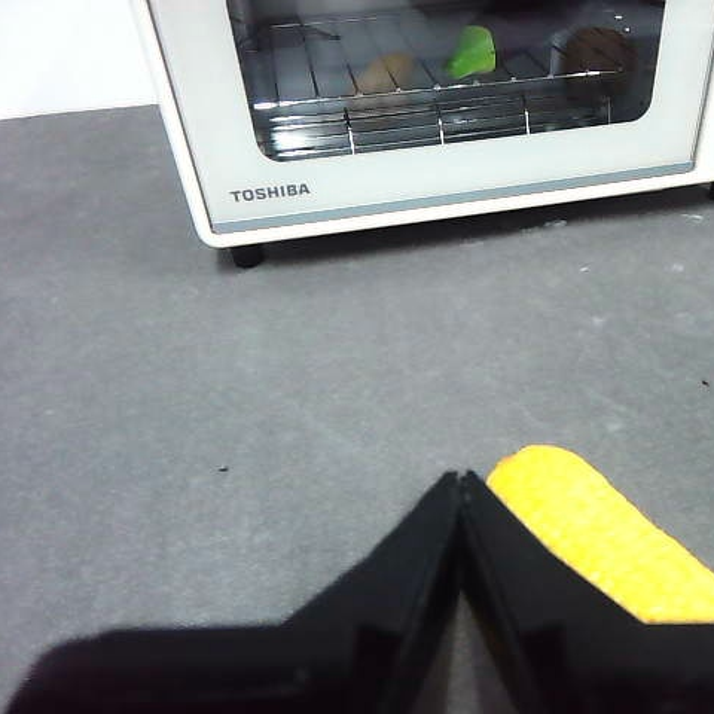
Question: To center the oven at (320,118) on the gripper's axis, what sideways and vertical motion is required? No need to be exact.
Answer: Translate 7 cm to the left and 6 cm up.

